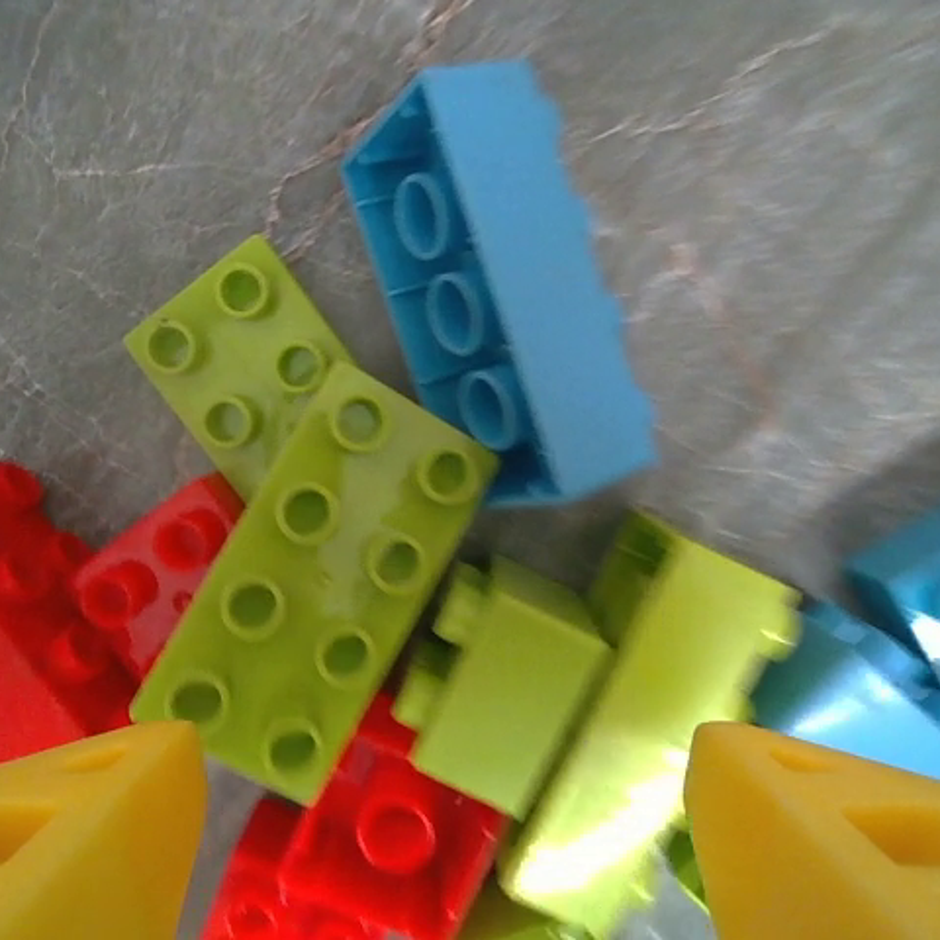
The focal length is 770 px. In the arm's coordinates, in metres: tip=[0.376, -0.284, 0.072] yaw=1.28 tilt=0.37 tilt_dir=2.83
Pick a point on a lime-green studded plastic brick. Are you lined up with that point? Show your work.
Lime-green studded plastic brick: pixel (318, 586)
Going straight down, the gripper lands at: (443, 680)
Error right in the image ~ -0.018 m
Error up in the image ~ 0.015 m
Image right, in the arm's axes = (cos(yaw), sin(yaw)) = (cos(1.28), sin(1.28)) = (0.287, 0.958)
Image up, in the arm's axes = (-sin(yaw), cos(yaw)) = (-0.958, 0.287)
Move = error right * image right + error up * image up = -0.018 * (0.287, 0.958) + 0.015 * (-0.958, 0.287) = (-0.020, -0.013) m
Goal = tip + move = (0.376, -0.284) + (-0.020, -0.013) = (0.356, -0.297) m
Distance to move = sqrt((-0.020)**2 + (-0.013)**2) = 0.024 m
Lined up (within 0.02 m)? 0.024 >= 0.02, so no
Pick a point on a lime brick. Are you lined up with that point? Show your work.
Lime brick: pixel (657, 684)
Going straight down, the gripper lands at: (443, 680)
Error right in the image ~ 0.034 m
Error up in the image ~ 0.000 m
Image right, in the arm's axes = (cos(yaw), sin(yaw)) = (cos(1.28), sin(1.28)) = (0.287, 0.958)
Image up, in the arm's axes = (-sin(yaw), cos(yaw)) = (-0.958, 0.287)
Move = error right * image right + error up * image up = 0.034 * (0.287, 0.958) + 0.000 * (-0.958, 0.287) = (0.010, 0.033) m
Goal = tip + move = (0.376, -0.284) + (0.010, 0.033) = (0.386, -0.251) m
Distance to move = sqrt(0.010**2 + 0.033**2) = 0.034 m
Lined up (within 0.02 m)? 0.034 >= 0.02, so no
